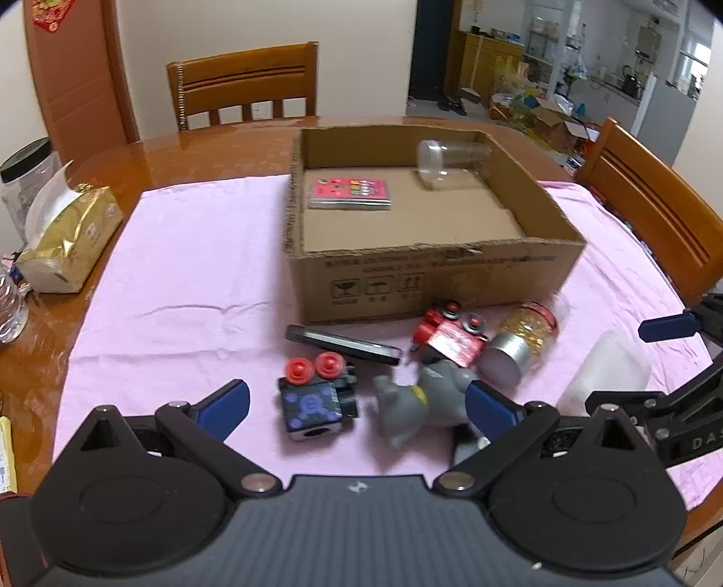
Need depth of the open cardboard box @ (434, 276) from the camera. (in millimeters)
242mm
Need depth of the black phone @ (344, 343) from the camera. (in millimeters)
223mm
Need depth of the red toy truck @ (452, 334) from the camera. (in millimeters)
237mm
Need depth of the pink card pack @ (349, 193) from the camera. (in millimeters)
349mm
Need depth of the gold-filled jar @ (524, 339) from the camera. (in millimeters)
220mm
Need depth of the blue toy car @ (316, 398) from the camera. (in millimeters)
202mm
